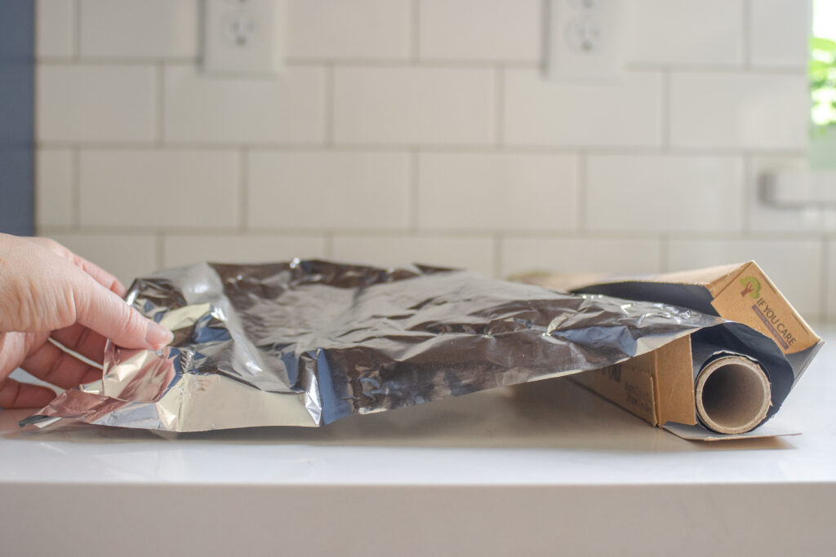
| the cardboard box located at (x=673, y=361) ↔ the point at (x=204, y=333) distance | 23.3 cm |
| depth to the cardboard box | 34.5 cm |
| the cardboard tube located at (x=732, y=395) to the point at (x=45, y=366) straight line | 37.3 cm |
